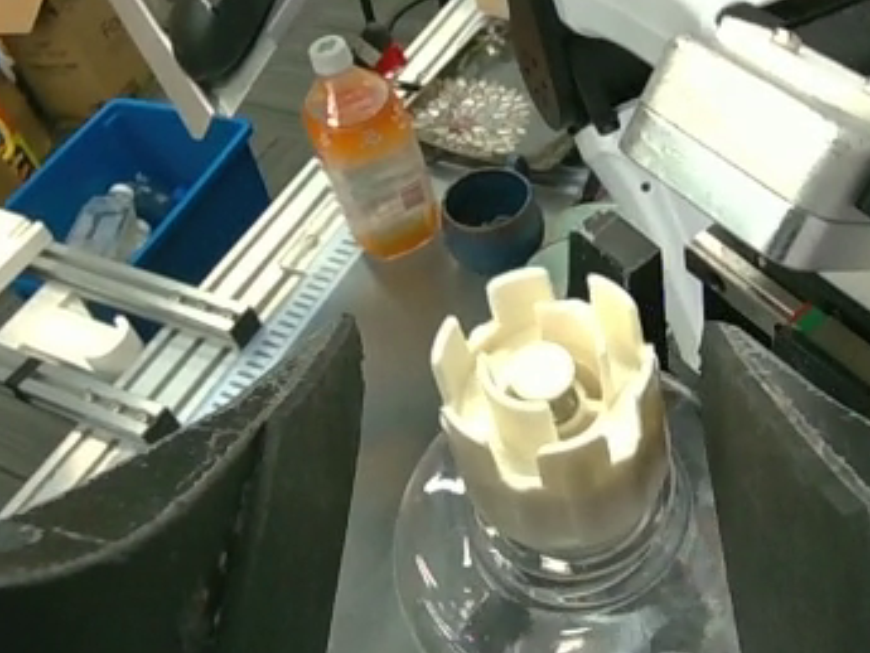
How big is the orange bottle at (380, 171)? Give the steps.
Physical size ≈ 19.9 cm
Opposite edges: (320, 39), (415, 248)
Size in the image = √((415 - 320)² + (248 - 39)²) = 230 px
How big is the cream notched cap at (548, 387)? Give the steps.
Physical size ≈ 3.9 cm
Opposite edges: (528, 271), (576, 549)
Size in the image = √((576 - 528)² + (549 - 271)²) = 282 px
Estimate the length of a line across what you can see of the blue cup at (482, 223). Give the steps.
Physical size ≈ 8.4 cm
Opposite edges: (443, 236), (539, 205)
Size in the image = √((539 - 443)² + (236 - 205)²) = 101 px
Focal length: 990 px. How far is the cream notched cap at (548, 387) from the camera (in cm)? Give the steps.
Depth = focal length · physical size / size in the image = 990 · 3.9 / 282 = 13.7 cm
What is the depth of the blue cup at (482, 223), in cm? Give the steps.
Depth = focal length · physical size / size in the image = 990 · 8.4 / 101 = 82.3 cm
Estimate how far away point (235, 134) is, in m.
1.618
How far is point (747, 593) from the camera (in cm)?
11.8
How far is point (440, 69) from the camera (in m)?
1.042
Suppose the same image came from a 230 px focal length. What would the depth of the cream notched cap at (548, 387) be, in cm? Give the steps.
Depth = focal length · physical size / size in the image = 230 · 3.9 / 282 = 3.2 cm
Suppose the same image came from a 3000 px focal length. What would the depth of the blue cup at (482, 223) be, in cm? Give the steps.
Depth = focal length · physical size / size in the image = 3000 · 8.4 / 101 = 249.5 cm
